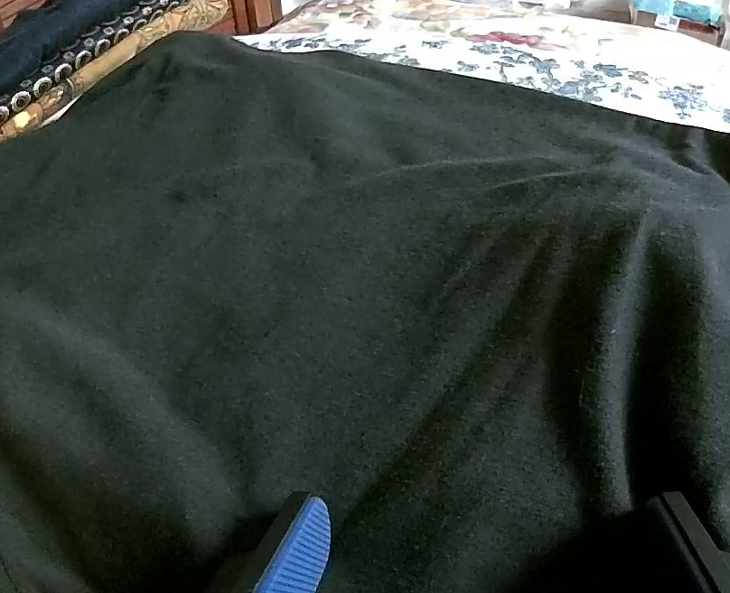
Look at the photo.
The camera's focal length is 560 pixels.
### i need the depth for the spot at pixel [283, 578]
[cm] Number only.
8.4

### What distance separates the spot at pixel [651, 239] from the camera? [cm] Number only.
13.3

### distance from the spot at pixel [59, 365] to the spot at pixel [289, 192]? [cm] Number only.
8.7

### From where this photo was taken, how far away is the spot at pixel [270, 459]? [cm] Number only.
11.9

### What distance separates the spot at pixel [74, 375] from the camera? [cm] Number only.
13.7

